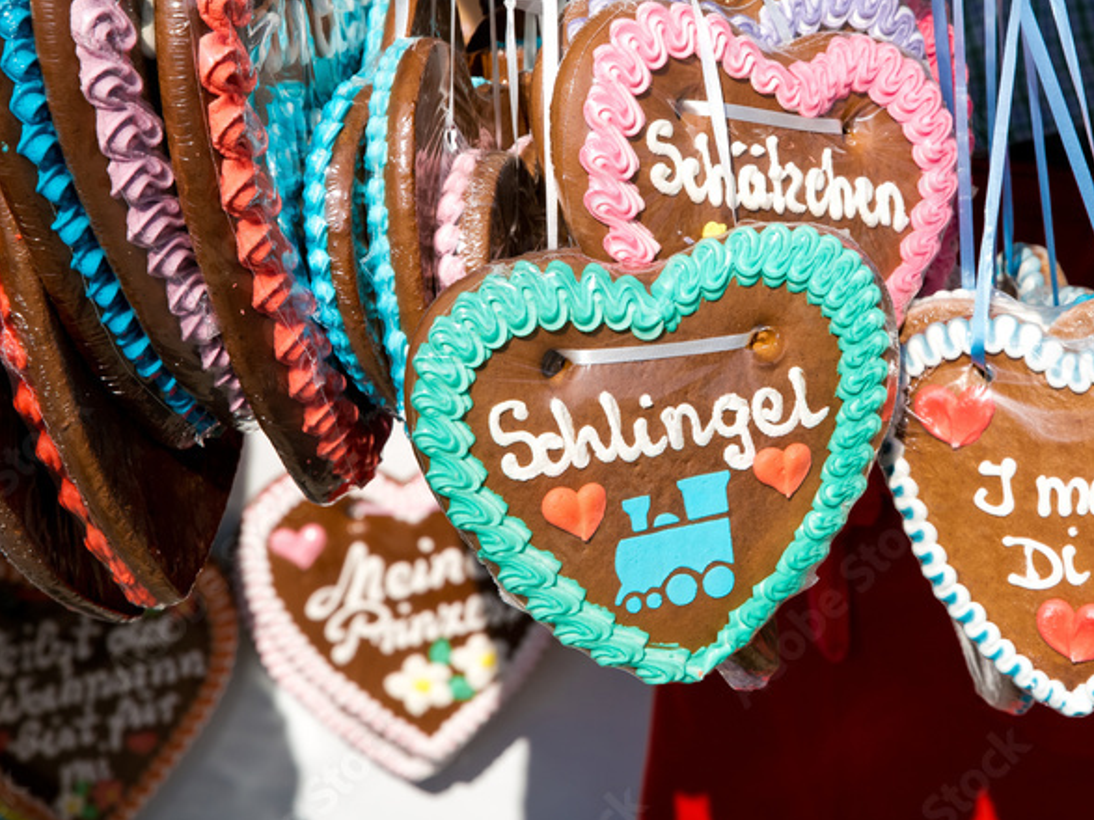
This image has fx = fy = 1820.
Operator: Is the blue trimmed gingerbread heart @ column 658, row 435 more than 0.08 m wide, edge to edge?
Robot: Yes.
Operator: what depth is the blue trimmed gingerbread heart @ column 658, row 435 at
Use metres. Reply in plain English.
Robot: The depth is 0.556 m.
